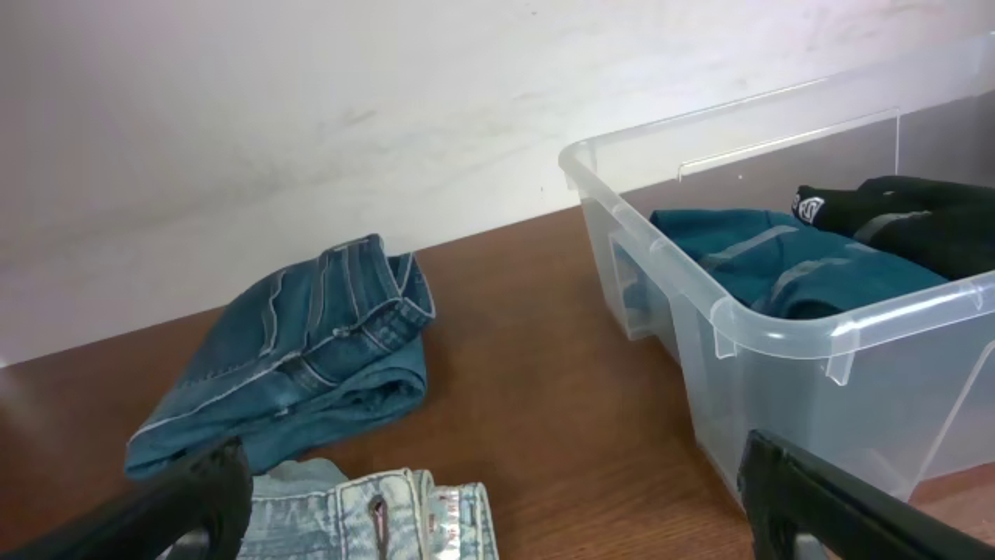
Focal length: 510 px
<question>State the lateral offset of the dark jeans at (296,366) with respect to the gripper tips. No need to be exact. Use a full sentence.</question>
<answer>Taken left-right from the claw, the dark jeans at (296,366) is located 0.14 meters left.</answer>
<question>Tell me whether the jaws would still fall short of the dark jeans at (296,366) once pushed 0.092 meters along their axis.</question>
<answer>yes</answer>
